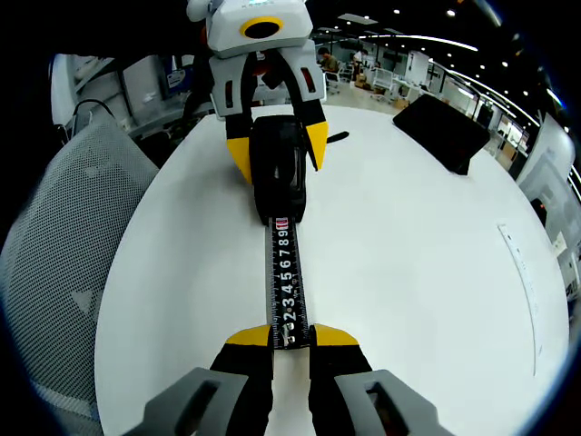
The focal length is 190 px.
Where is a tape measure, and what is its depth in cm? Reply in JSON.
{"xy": [289, 322], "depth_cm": 11.8}
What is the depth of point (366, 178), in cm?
22.6
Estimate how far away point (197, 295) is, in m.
0.139
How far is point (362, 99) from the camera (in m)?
2.687
